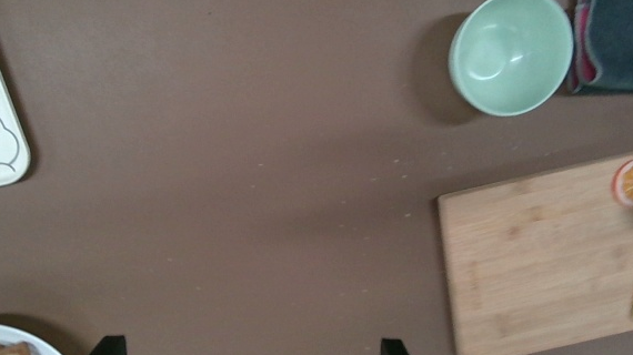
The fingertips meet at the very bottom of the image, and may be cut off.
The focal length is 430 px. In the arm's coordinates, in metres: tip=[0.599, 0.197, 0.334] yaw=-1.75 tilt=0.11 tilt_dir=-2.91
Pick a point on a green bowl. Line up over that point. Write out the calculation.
Green bowl: pixel (512, 52)
Where the gripper would land: (260, 180)
Offset right in the image ~ 0.275 m
Offset up in the image ~ 0.140 m
Image right, in the arm's axes = (cos(yaw), sin(yaw)) = (cos(-1.75), sin(-1.75)) = (-0.178, -0.984)
Image up, in the arm's axes = (-sin(yaw), cos(yaw)) = (0.984, -0.178)
Move = offset right * image right + offset up * image up = 0.275 * (-0.178, -0.984) + 0.140 * (0.984, -0.178) = (0.089, -0.296) m
Target = tip + move = (0.599, 0.197) + (0.089, -0.296) = (0.688, -0.099) m
Distance to move = sqrt(0.089**2 + (-0.296)**2) = 0.309 m
Lined up before the move (within 0.02 m)? 0.309 >= 0.02, so no
